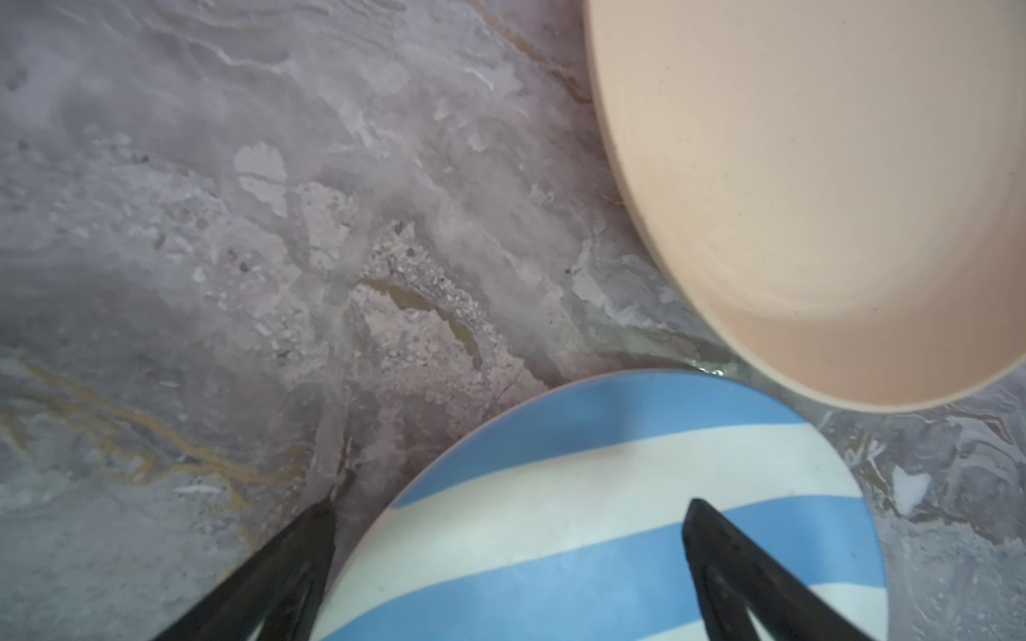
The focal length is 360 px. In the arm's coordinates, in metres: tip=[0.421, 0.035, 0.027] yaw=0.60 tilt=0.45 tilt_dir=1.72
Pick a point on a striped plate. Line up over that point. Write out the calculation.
Striped plate: at (525, 541)
Where the gripper would land: (501, 508)
Error right in the image: about 0.007 m
Error up in the image: about -0.011 m
Image right, in the arm's axes = (cos(yaw), sin(yaw)) = (cos(0.60), sin(0.60)) = (0.825, 0.565)
Image up, in the arm's axes = (-sin(yaw), cos(yaw)) = (-0.565, 0.825)
Move = error right * image right + error up * image up = 0.007 * (0.825, 0.565) + (-0.011) * (-0.565, 0.825) = (0.012, -0.005) m
Goal = tip + move = (0.421, 0.035) + (0.012, -0.005) = (0.433, 0.030) m
Distance to move = sqrt(0.012^2 + (-0.005)^2) = 0.013 m
Lined up to begin with (within 0.02 m)? 0.013 < 0.02, so yes
